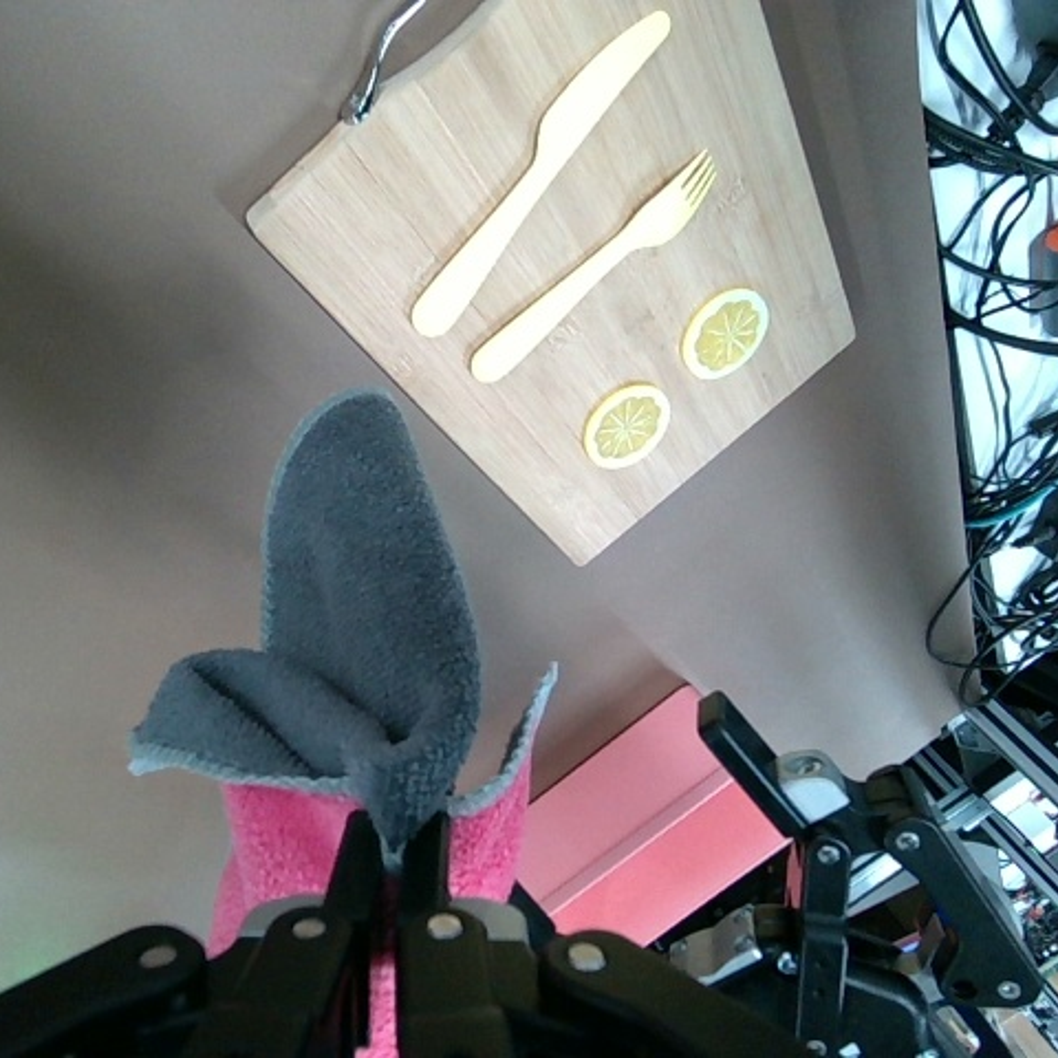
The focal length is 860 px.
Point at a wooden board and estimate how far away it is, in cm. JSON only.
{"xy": [371, 210], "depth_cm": 38.4}
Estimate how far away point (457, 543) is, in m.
0.550
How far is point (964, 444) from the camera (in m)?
0.751
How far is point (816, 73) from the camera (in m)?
0.439
